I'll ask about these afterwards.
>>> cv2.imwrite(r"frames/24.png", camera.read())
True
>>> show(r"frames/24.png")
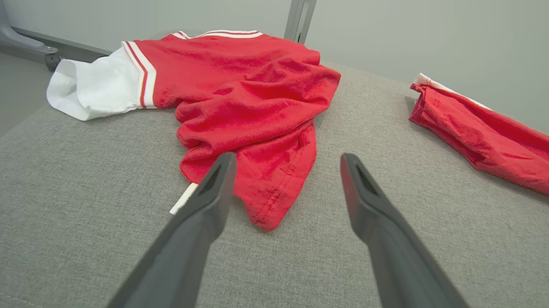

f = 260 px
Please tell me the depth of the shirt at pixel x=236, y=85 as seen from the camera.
25.2 centimeters
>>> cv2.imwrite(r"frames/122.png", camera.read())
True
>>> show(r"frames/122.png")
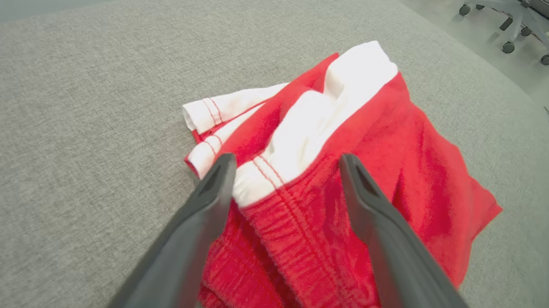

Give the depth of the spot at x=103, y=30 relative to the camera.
19.7 centimeters
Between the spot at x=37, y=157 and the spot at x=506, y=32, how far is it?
214.6 centimeters
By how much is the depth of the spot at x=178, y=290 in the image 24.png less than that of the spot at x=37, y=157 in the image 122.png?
6.2 centimeters
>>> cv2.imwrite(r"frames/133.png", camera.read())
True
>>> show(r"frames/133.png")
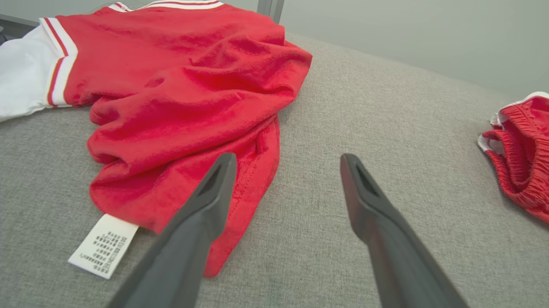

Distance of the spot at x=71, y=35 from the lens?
26.2 centimeters
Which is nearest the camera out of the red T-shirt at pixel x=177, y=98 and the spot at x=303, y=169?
The red T-shirt at pixel x=177, y=98
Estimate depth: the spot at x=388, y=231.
7.0 centimeters
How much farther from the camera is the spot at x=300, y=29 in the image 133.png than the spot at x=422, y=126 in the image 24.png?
35.0 centimeters
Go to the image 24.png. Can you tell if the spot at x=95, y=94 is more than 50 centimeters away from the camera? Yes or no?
No
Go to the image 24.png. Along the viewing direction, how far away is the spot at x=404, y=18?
65.3 centimeters
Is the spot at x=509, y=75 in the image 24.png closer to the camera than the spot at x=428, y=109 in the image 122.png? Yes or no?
No
